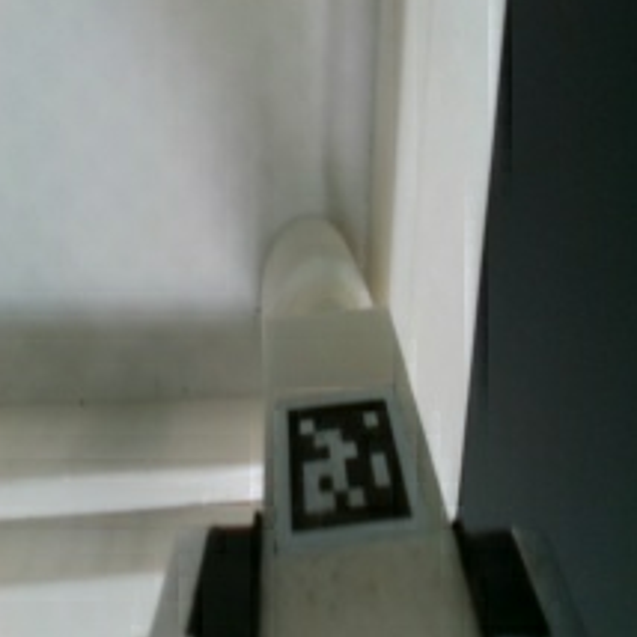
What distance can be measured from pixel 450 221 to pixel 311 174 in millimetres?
45

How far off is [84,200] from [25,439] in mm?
43

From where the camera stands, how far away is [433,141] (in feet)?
0.42

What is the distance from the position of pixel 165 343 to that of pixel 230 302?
2.2 centimetres

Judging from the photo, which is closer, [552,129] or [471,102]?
[471,102]

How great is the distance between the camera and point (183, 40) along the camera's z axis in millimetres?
136

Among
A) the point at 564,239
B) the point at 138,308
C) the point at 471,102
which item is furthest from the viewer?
the point at 564,239

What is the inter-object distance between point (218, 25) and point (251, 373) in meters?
0.06

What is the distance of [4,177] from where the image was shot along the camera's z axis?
0.14 m

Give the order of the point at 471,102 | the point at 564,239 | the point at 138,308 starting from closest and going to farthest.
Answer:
the point at 471,102 → the point at 138,308 → the point at 564,239

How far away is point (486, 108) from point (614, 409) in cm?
11.2

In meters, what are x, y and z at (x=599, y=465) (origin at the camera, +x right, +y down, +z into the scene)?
(0.118, 0.035, 0.196)

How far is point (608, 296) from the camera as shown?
0.18 m

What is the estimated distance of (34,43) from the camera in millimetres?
130

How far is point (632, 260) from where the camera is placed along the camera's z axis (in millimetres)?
178

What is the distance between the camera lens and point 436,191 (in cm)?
13.1

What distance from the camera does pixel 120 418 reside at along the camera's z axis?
14.9 cm

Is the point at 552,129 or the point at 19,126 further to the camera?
the point at 552,129

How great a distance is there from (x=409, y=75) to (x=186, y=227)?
0.07 metres

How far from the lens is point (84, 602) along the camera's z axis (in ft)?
0.44

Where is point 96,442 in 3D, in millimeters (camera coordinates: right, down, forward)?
(-66, 21, 141)

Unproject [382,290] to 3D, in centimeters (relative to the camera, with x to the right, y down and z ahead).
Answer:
(1.9, -0.5, 14.0)
